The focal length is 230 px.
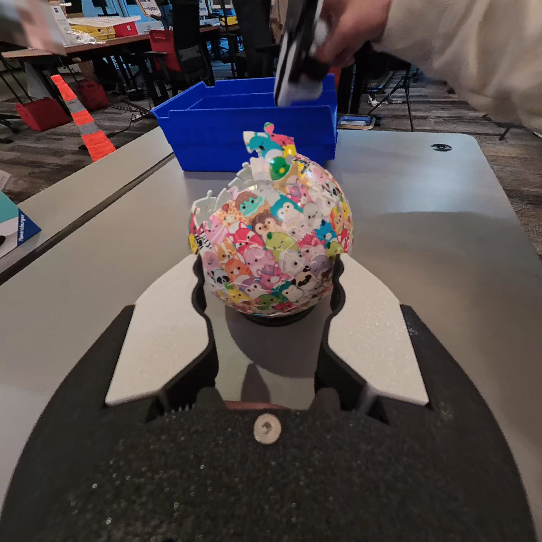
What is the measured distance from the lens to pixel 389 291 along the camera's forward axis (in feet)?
0.31

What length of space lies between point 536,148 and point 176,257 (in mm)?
2779

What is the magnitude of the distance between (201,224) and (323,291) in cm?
9.0

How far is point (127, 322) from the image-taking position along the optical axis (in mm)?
80

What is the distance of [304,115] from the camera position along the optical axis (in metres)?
0.32

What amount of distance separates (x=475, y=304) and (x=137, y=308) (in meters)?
0.27

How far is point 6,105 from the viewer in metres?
4.08

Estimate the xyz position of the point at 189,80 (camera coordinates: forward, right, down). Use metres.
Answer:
(2.292, -0.821, -1.922)

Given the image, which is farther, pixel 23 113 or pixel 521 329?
pixel 23 113

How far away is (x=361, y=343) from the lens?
0.237ft

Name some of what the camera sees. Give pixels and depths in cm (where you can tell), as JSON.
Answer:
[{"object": "bin", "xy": [214, 138], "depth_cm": 37.4}, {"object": "dark stand", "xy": [272, 320]}, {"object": "grey table", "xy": [425, 249], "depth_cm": 26.1}, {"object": "colourful puzzle ball", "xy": [270, 240], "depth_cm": 12.6}, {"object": "orange cone", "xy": [85, 123], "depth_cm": 140.8}]

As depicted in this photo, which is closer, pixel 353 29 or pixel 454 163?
pixel 353 29

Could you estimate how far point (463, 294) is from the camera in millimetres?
219

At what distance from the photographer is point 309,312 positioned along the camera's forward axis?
21.8 centimetres

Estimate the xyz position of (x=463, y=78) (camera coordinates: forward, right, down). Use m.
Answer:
(0.259, 0.220, -0.220)

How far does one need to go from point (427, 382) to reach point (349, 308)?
0.103 feet

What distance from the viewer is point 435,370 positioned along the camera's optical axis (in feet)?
0.21

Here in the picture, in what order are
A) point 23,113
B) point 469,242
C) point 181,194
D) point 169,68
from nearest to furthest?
point 469,242 < point 181,194 < point 169,68 < point 23,113
